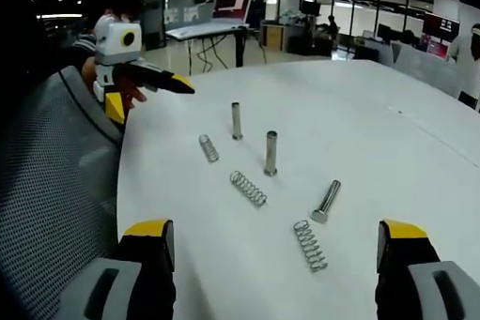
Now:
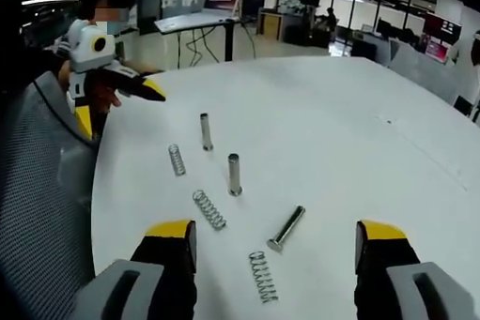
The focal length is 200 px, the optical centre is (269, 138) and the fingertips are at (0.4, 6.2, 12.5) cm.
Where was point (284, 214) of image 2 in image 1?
[321, 188]
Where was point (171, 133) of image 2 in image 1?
[197, 127]
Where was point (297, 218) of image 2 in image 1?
[335, 191]
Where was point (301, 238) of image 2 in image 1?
[340, 212]
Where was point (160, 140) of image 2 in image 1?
[187, 133]
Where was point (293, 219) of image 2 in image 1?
[331, 191]
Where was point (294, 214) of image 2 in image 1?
[331, 187]
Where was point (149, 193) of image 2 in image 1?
[182, 179]
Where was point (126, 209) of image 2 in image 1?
[157, 196]
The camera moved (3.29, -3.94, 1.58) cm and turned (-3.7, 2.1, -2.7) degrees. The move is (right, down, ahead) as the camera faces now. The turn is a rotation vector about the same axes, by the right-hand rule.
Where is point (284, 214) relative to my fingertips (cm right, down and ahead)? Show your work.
Match in image 1: (321, 188)
Lens distortion: small
Without the rotation = (321, 188) rotated by (3.7, -2.1, 2.7) degrees = (311, 176)
Disparity in y = 176 - 214 = -38 px
Pixels from centre = 176 - 138 = 38 px
Depth = (focal length * move down - pixels from centre * move ahead) / disparity = (200 * (-3.94) - 38 * 1.58) / (-38) = (-788 - 60.04) / (-38) = -848.04 / (-38) = 22.3 cm
Right of the camera ~ 1.7 cm
Down from the camera ~ 9.0 cm
From the fingertips = (right, down, depth) - fingertips = (1.7, 9.0, 22.3) - (0.4, 6.2, 12.5) = (1.3, 2.8, 9.8) cm
Between the fingers? no
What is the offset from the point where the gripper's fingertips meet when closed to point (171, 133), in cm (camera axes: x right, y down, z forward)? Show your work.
Match in image 1: (197, 127)
Lens distortion: small
Without the rotation = (197, 127) rotated by (3.7, -2.1, 2.7) degrees = (189, 110)
Disparity in y = 110 - 133 = -23 px
Pixels from centre = 110 - 138 = -28 px
Depth = (focal length * move down - pixels from centre * move ahead) / disparity = (200 * (-3.94) - (-28) * 1.58) / (-23) = (-788 - (-44.24)) / (-23) = -743.76 / (-23) = 32.3 cm
Right of the camera ~ -17.3 cm
Down from the camera ~ -0.8 cm
From the fingertips = (right, down, depth) - fingertips = (-17.3, -0.8, 32.3) - (0.4, 6.2, 12.5) = (-17.7, -7.0, 19.8) cm
Between the fingers? no
